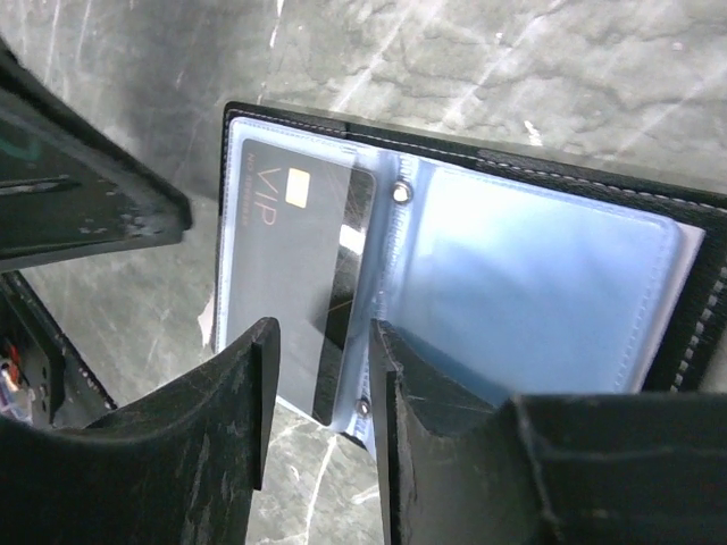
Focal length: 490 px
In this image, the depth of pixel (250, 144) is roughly 16 cm.
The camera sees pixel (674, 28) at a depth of 10 cm.
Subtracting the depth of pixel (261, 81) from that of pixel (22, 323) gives 18 cm.
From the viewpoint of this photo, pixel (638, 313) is 10 cm away.
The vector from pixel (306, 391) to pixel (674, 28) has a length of 14 cm.
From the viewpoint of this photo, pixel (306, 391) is 17 cm away.
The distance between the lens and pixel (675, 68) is 10 cm.
